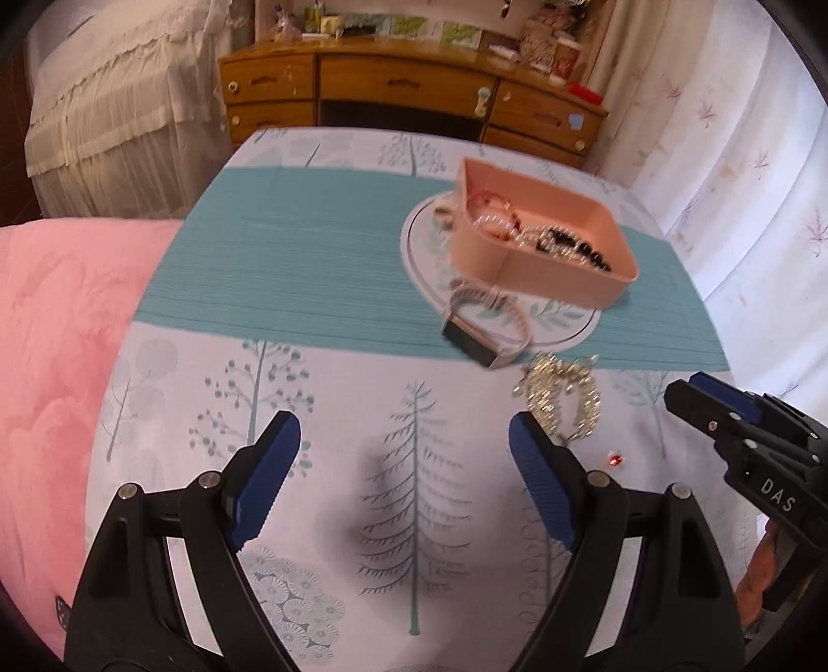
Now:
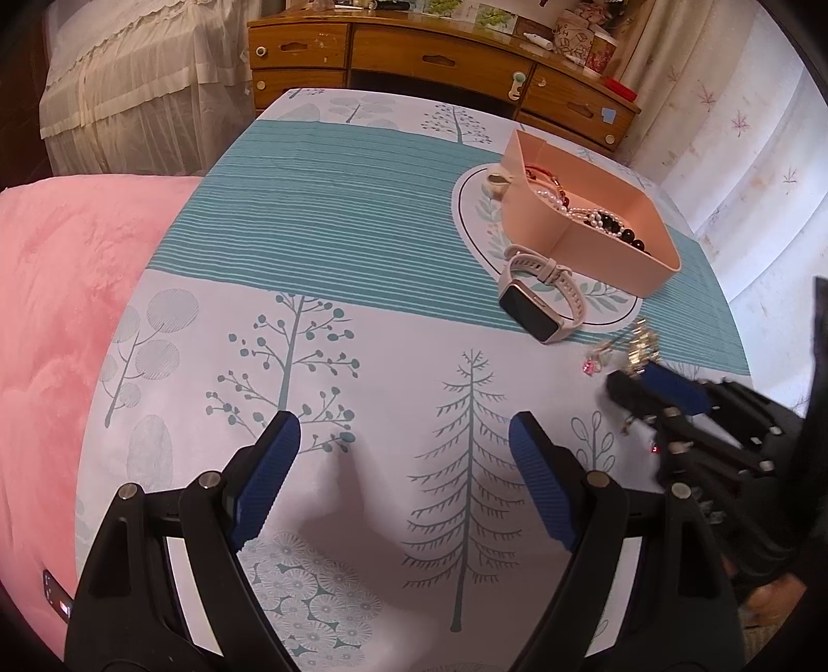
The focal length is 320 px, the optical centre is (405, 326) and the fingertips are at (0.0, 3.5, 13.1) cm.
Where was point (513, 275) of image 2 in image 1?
[455, 308]
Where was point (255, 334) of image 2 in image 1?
[226, 377]
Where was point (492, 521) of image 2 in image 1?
[440, 535]
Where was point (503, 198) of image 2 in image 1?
[453, 228]
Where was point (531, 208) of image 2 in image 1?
[473, 239]
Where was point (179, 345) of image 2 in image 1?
[164, 389]
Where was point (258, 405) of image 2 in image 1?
[231, 439]
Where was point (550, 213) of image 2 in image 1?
[488, 245]
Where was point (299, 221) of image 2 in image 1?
[262, 270]
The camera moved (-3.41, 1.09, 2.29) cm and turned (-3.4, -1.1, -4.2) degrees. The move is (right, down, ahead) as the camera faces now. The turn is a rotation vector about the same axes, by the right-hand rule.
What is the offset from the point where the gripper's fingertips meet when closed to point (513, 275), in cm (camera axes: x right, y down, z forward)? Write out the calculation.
Same point in image 1: (455, 308)
Lens distortion: too large to triangulate
Depth ≈ 24.3 cm
Right of the camera ≈ 8.6 cm
Down from the camera ≈ -4.1 cm
Offset = (right, down, depth) − fingertips = (8.6, -4.1, 24.3) − (0.0, 3.5, 13.1) = (8.6, -7.6, 11.2) cm
Between the fingers? no
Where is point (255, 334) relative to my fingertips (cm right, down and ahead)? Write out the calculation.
Same point in image 1: (226, 377)
Lens distortion: too large to triangulate
Depth ≈ 18.7 cm
Right of the camera ≈ -9.6 cm
Down from the camera ≈ 0.5 cm
Offset = (right, down, depth) − fingertips = (-9.6, 0.5, 18.7) − (0.0, 3.5, 13.1) = (-9.6, -3.0, 5.6) cm
Between the fingers? no
